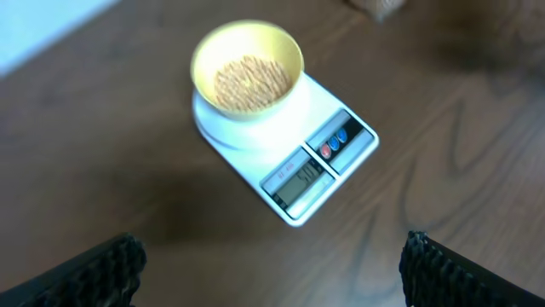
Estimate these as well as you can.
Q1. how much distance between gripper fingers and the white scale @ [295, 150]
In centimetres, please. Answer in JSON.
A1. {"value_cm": 23}

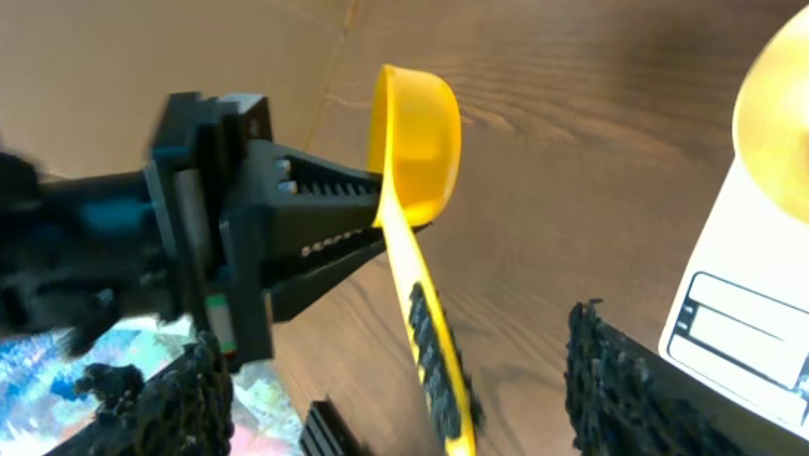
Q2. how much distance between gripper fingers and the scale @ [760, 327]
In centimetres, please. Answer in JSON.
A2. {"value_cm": 25}

